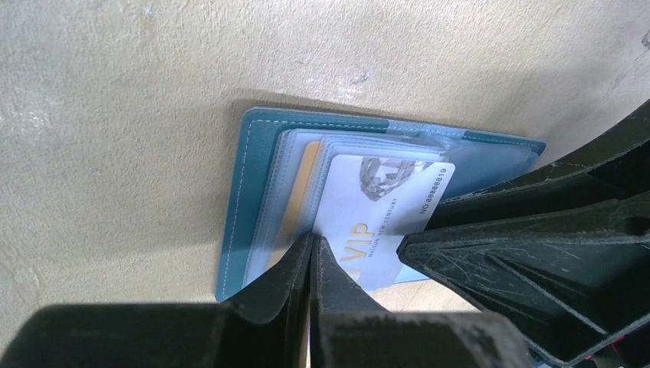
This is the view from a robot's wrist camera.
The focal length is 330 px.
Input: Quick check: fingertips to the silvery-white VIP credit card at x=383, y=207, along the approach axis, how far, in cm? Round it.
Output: 1
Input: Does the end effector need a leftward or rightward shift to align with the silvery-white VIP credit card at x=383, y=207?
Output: right
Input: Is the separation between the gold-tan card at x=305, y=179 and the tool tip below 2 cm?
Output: No.
